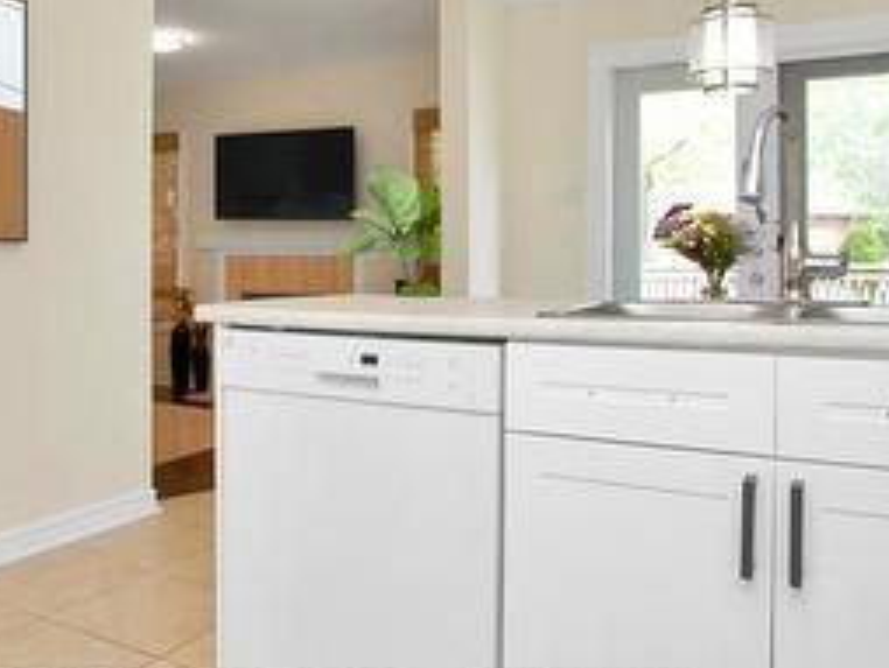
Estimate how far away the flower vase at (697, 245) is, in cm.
197.5
